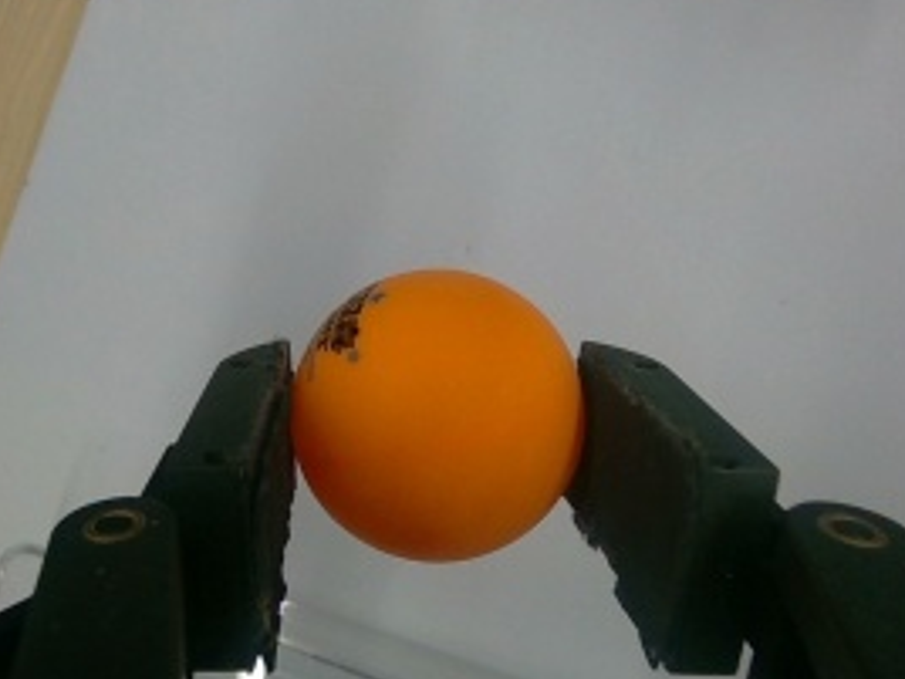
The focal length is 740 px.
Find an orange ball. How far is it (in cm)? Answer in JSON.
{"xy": [437, 413], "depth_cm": 7.8}
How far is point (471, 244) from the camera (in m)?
0.325
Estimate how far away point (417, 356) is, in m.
0.080
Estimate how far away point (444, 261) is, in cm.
32.7
